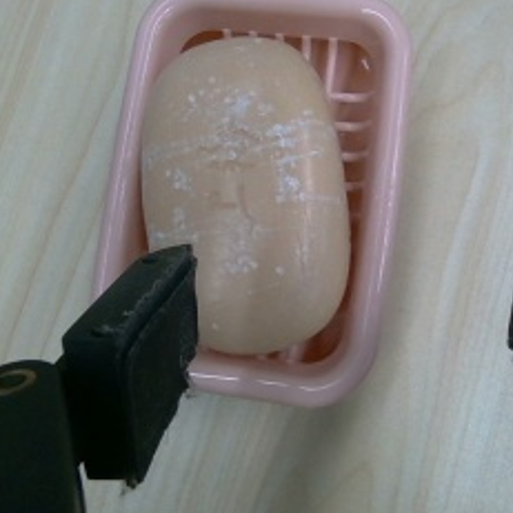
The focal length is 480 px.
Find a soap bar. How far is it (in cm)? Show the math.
Pixel: (238, 161)
Endpoints: (223, 41), (264, 352)
Apparent size = sqrt((264 - 223)^2 + (352 - 41)^2) = 314 px
True size ≈ 8.7 cm
Depth = focal length * true size / apparent size = 480 * 8.7 / 314 = 13.3 cm
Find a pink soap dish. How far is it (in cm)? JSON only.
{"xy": [338, 25], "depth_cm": 14.7}
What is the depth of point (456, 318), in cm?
16.3
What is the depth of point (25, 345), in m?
0.175
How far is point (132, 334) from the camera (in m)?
0.069
